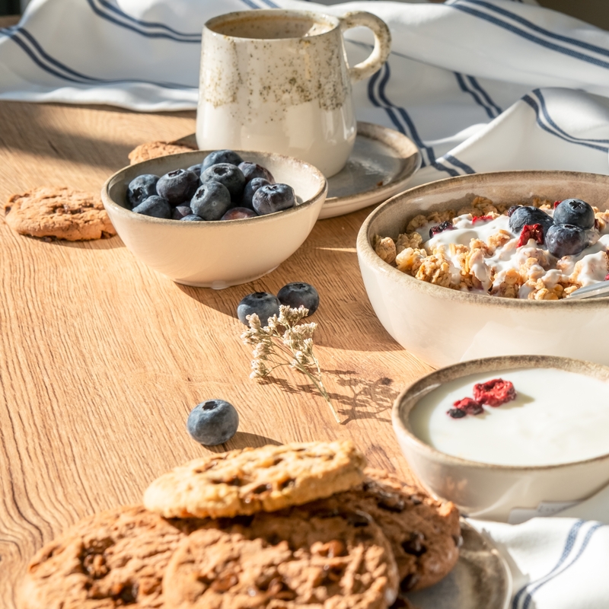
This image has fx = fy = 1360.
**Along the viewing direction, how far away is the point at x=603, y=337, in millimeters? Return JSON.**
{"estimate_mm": 552}

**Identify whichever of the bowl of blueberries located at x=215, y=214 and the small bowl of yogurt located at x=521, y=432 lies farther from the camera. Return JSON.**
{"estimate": "bowl of blueberries"}

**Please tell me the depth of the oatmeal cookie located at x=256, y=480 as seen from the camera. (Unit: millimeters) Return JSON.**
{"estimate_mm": 457}

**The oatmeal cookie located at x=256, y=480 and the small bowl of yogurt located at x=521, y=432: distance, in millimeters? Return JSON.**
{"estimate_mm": 101}

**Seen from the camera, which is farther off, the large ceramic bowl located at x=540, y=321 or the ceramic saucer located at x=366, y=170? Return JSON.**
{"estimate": "ceramic saucer"}

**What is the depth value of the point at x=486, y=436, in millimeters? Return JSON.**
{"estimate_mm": 496}

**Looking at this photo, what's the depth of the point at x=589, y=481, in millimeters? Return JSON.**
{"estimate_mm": 488}

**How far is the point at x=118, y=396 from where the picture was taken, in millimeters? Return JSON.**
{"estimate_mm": 574}

